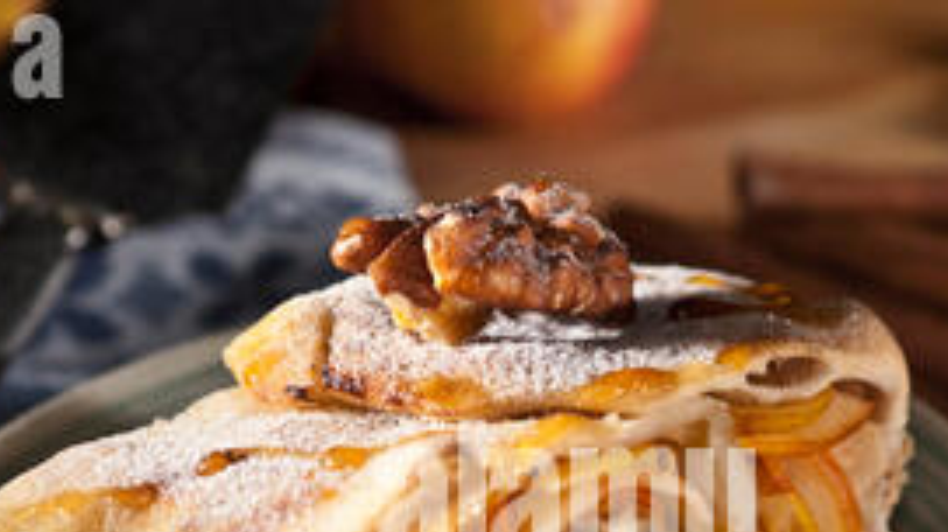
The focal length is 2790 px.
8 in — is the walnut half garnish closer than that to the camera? No
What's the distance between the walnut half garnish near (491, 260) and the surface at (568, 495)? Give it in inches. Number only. 1.3
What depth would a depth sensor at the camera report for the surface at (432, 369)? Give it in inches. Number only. 13.9
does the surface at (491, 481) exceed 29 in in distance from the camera No
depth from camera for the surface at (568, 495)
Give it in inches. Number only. 13.5
